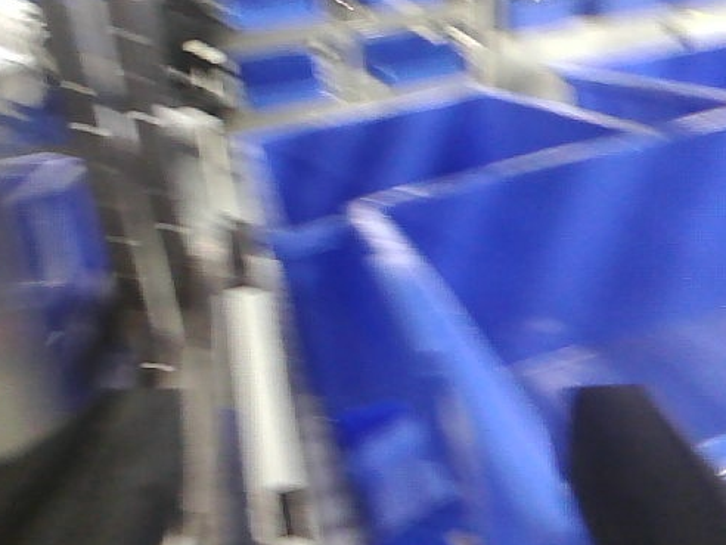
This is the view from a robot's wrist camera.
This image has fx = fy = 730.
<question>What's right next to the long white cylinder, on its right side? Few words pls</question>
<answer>a blue open-topped bin</answer>
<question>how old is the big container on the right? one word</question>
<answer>Unknown</answer>
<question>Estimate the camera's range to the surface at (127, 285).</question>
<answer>Looks like 0.794 m.</answer>
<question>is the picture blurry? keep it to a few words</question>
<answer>yes, quite blurry</answer>
